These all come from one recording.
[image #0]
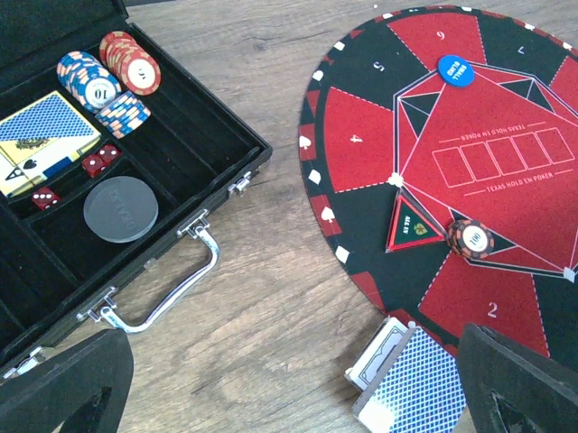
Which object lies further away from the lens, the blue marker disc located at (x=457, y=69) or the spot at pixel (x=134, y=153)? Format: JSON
{"result": "blue marker disc located at (x=457, y=69)"}

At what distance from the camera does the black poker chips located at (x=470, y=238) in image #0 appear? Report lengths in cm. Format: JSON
{"result_cm": 34.9}

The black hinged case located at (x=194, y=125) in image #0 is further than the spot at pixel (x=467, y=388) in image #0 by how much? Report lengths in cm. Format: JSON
{"result_cm": 26.3}

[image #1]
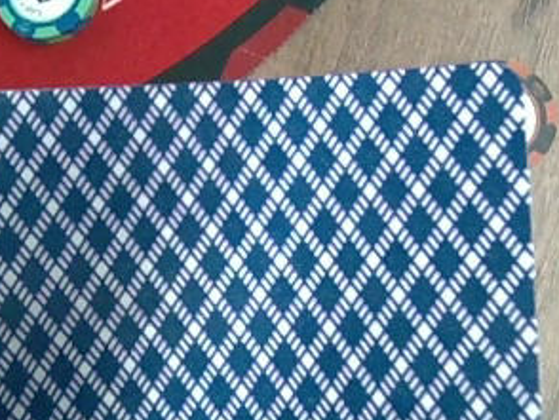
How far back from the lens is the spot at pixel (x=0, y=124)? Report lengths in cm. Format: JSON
{"result_cm": 6.2}

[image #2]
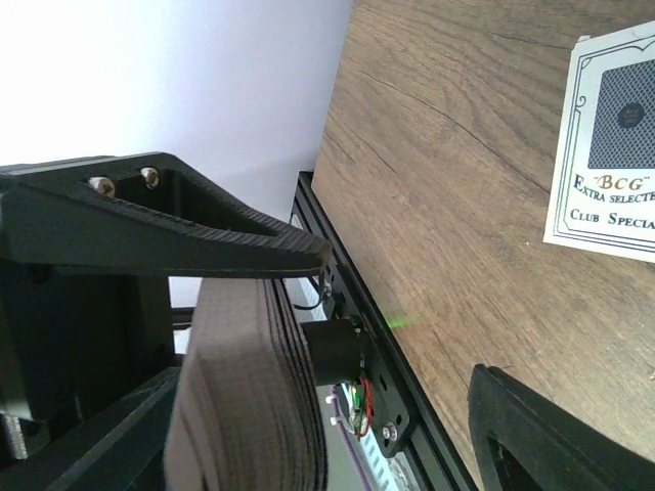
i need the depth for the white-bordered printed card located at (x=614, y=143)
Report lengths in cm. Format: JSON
{"result_cm": 16.0}

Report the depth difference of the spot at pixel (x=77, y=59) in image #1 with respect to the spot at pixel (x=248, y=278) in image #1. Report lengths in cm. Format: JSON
{"result_cm": 21.3}

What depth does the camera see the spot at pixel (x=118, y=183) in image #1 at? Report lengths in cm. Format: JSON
{"result_cm": 6.5}

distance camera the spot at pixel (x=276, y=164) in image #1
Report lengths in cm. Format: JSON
{"result_cm": 6.7}

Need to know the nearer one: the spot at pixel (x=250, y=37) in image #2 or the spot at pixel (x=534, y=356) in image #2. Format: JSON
{"result": "spot at pixel (x=534, y=356) in image #2"}

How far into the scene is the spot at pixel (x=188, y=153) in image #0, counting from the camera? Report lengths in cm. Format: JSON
{"result_cm": 33.8}

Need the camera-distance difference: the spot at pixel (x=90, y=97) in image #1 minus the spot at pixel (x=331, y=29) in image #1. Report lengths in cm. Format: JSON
{"result_cm": -21.4}

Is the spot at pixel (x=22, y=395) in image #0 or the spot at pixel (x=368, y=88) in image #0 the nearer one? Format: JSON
{"result": "spot at pixel (x=22, y=395) in image #0"}

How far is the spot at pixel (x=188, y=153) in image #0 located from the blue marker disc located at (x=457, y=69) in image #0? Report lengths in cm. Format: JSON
{"result_cm": 35.1}

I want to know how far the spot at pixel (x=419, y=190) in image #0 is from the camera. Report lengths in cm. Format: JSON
{"result_cm": 37.6}

